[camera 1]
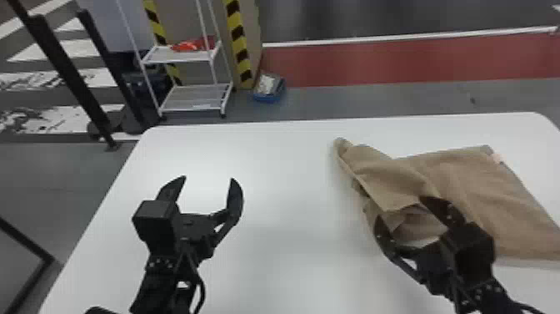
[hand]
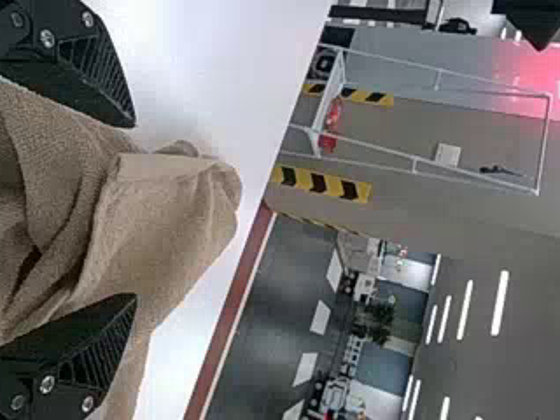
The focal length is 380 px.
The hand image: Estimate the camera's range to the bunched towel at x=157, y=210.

0.34 meters or so.

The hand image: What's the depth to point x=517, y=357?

Around 4.62 meters.

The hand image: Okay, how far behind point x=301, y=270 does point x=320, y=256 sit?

1.05 meters farther.

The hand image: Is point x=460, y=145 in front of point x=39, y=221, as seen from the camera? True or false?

false

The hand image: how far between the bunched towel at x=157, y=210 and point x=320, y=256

That's roughly 5.55 meters.

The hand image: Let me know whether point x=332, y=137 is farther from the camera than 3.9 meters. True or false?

false

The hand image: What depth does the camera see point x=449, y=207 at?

That's 2.03 meters.

